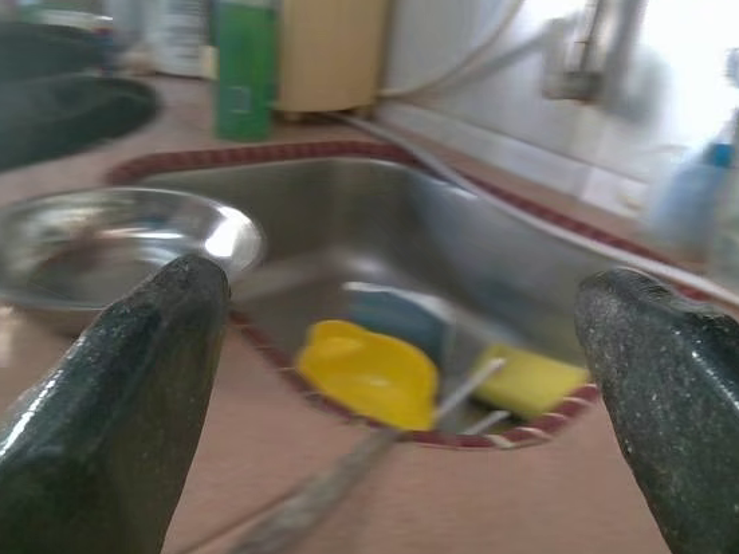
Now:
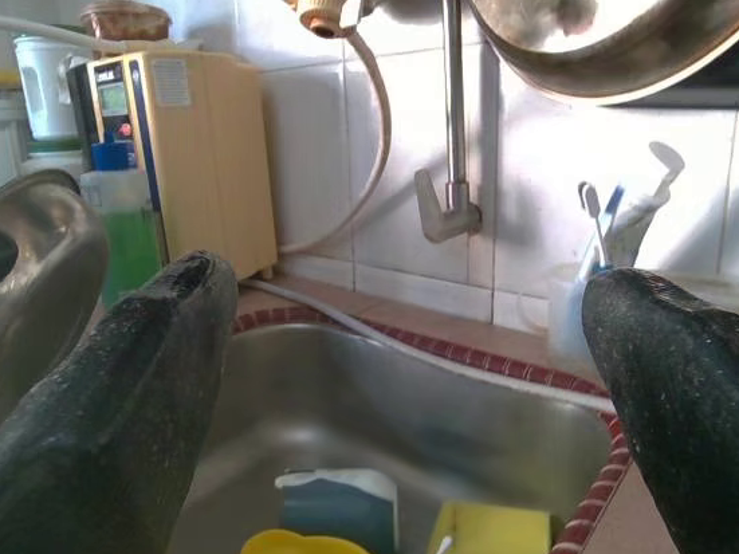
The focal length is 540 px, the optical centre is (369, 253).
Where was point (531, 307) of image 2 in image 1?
[627, 187]
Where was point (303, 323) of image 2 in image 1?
[390, 162]
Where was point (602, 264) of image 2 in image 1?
[725, 145]
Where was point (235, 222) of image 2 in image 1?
[345, 49]
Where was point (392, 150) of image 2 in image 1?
[526, 0]
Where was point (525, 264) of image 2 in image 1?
[631, 142]
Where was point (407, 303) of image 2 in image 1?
[495, 165]
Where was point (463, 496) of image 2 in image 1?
[509, 344]
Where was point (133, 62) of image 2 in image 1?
out of view
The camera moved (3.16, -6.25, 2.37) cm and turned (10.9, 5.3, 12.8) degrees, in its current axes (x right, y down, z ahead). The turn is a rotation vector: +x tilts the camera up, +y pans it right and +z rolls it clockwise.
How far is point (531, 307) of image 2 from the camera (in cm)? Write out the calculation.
Same point in image 1: (627, 187)
Lens distortion: small
With the camera's turn undone = (627, 187) rotated by (-10.9, -5.3, -12.8) degrees = (557, 243)
Disparity in y = 243 − 307 = -64 px
Pixels from centre = 243 − 253 = -10 px
Depth = (focal length × move down − pixels from centre × move ahead) ÷ disparity = (540 × (-6.25) − (-10) × 2.37) ÷ (-64) = (-3375 − (-23.7)) ÷ (-64) = -3351.3 ÷ (-64) = 52.4 cm
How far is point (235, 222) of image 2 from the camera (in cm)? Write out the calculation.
Same point in image 1: (345, 49)
Lens distortion: small
With the camera's turn undone = (345, 49) rotated by (-10.9, -5.3, -12.8) degrees = (265, 173)
Disparity in y = 173 − 222 = -49 px
Pixels from centre = 173 − 253 = -80 px
Depth = (focal length × move down − pixels from centre × move ahead) ÷ disparity = (540 × (-6.25) − (-80) × 2.37) ÷ (-49) = (-3375 − (-189.6)) ÷ (-49) = -3185.4 ÷ (-49) = 65.0 cm
